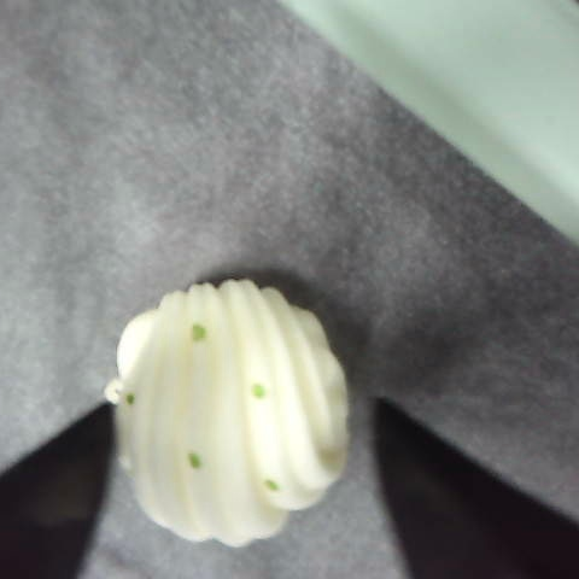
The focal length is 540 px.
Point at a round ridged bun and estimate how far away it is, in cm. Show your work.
Pixel: (227, 392)
Edges: (203, 284), (257, 537)
Size in the image = √((257 − 203)² + (537 − 284)²) = 259 px
Real size ≈ 5.3 cm
Distance = focal length × real size / size in the image = 540 × 5.3 / 259 = 11.1 cm
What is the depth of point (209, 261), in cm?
13.1
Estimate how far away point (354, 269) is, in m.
0.127
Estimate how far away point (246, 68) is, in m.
0.124
